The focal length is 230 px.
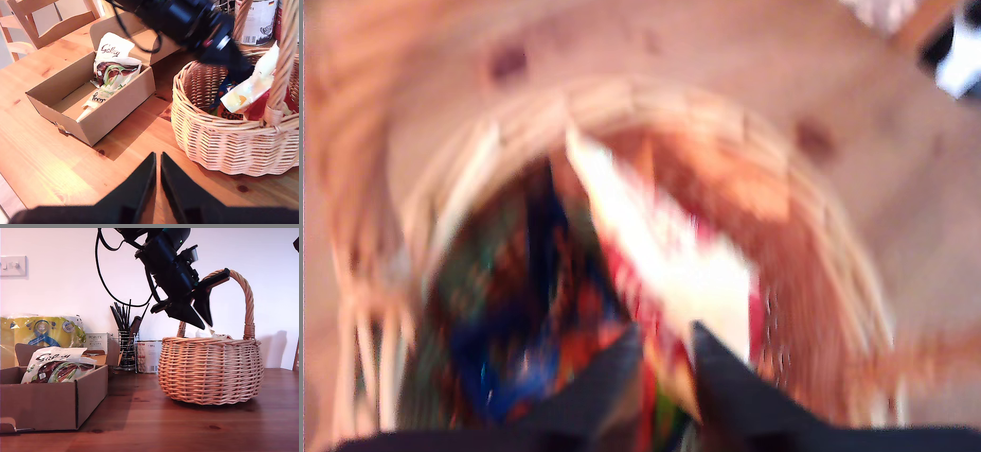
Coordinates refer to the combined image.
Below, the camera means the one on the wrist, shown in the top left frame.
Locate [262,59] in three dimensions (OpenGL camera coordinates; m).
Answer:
(0.151, 0.071, -0.310)

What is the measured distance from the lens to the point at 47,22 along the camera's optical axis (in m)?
1.136

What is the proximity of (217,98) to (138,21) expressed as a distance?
1.442 ft

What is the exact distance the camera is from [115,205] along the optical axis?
0.255 feet

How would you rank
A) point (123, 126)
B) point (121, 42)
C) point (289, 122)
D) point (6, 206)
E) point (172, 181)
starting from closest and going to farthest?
1. point (172, 181)
2. point (289, 122)
3. point (6, 206)
4. point (123, 126)
5. point (121, 42)

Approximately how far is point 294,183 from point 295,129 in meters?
0.115

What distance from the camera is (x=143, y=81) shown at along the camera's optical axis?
493 millimetres

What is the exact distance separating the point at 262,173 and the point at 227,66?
0.484ft

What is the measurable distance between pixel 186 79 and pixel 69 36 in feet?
2.273

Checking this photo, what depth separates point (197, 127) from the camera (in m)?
0.290

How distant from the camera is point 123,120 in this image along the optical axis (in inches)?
19.12

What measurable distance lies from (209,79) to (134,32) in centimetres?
37.7

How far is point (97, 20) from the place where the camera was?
0.986 meters

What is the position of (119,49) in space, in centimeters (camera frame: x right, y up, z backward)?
(-6.7, 14.1, -52.6)

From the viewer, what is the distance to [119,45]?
1.753 ft

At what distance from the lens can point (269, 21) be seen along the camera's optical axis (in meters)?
0.575

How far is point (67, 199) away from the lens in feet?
1.216

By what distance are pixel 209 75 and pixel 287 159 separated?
18.2cm

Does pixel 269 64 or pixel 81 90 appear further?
pixel 81 90

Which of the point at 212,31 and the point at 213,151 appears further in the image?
the point at 213,151

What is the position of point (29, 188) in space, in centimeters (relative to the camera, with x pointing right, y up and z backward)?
(-20.3, -13.0, -40.0)

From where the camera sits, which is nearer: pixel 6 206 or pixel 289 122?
pixel 289 122

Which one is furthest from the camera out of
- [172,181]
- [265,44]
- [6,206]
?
[265,44]
